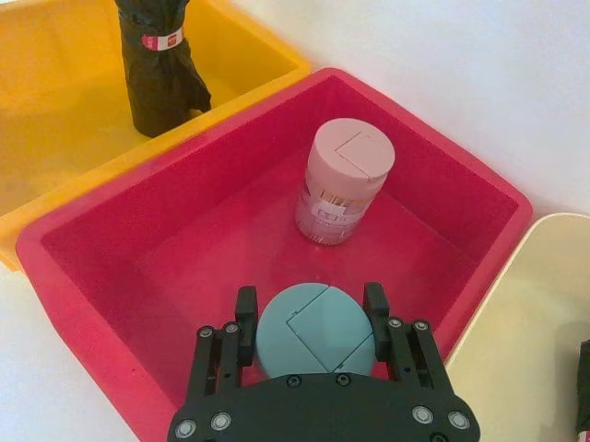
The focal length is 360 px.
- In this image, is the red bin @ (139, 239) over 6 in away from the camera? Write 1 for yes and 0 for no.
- 1
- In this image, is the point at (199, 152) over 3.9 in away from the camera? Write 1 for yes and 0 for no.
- 1
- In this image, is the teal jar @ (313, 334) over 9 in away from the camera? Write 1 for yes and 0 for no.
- 0
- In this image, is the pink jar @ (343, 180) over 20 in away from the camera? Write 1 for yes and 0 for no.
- 0
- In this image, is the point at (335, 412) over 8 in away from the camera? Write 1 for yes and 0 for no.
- 0
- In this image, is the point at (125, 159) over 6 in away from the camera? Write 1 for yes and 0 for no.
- 1
